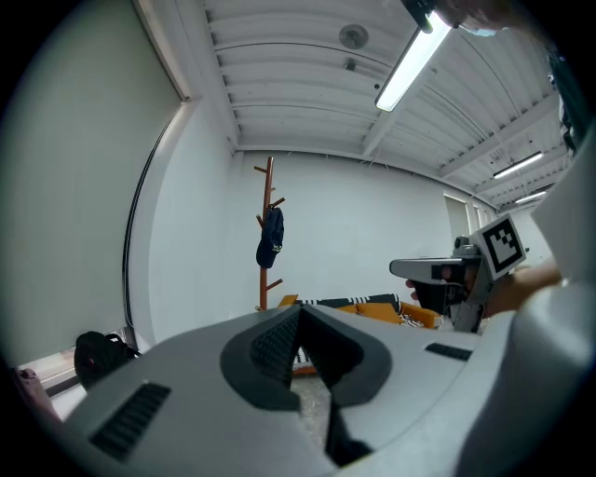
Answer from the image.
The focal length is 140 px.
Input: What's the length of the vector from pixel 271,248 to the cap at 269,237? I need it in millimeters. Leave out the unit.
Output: 50
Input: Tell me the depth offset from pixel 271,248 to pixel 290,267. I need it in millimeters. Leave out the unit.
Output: 1066
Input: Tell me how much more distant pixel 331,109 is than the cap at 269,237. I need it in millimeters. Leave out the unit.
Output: 655
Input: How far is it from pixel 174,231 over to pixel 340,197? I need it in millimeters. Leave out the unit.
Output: 1851
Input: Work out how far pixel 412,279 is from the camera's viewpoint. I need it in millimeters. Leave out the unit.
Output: 161
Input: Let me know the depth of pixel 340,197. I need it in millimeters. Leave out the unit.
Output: 1824
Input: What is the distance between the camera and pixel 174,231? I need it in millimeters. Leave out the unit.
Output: 848
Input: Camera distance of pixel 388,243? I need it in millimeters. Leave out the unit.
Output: 1806
